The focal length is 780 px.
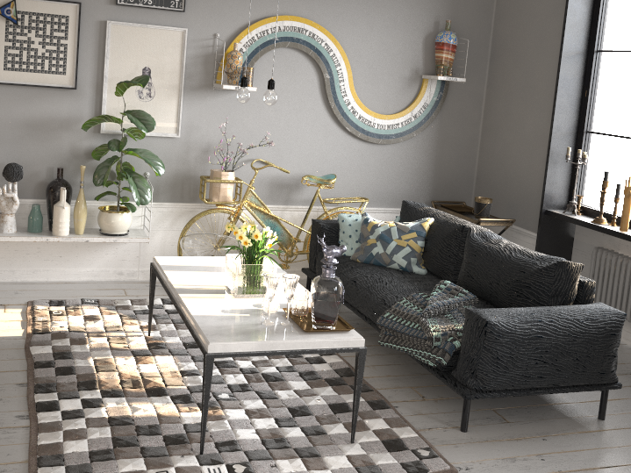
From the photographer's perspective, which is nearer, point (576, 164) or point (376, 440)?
point (376, 440)

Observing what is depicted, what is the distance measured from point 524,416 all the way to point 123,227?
292 cm

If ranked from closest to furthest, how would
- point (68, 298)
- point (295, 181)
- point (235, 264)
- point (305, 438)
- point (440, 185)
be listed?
1. point (305, 438)
2. point (235, 264)
3. point (68, 298)
4. point (295, 181)
5. point (440, 185)

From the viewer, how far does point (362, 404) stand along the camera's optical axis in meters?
4.02

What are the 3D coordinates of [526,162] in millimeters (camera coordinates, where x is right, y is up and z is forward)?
(1632, 575, 6055)

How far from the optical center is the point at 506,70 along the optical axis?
20.6 ft

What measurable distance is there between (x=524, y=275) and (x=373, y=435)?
1243mm

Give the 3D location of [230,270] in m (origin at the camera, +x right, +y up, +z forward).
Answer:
(-0.43, -0.17, 3.95)

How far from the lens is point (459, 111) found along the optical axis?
256 inches

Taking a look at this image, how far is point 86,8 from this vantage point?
5.27m

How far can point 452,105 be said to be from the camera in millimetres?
6476

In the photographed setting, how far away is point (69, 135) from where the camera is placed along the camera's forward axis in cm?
543

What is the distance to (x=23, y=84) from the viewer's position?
5.22 metres

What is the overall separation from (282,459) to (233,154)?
2.99 m

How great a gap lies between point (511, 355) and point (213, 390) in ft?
4.82

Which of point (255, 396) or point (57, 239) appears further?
point (57, 239)

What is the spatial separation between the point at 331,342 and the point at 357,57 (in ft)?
10.6

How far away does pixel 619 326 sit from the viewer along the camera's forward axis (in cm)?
401

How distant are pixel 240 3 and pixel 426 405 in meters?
3.21

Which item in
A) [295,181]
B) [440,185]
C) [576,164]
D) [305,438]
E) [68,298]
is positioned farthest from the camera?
[440,185]

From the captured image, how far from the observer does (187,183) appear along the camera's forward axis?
19.1ft

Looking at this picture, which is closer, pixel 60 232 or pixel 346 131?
pixel 60 232

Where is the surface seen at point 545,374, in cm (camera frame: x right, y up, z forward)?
(111, -66, 388)
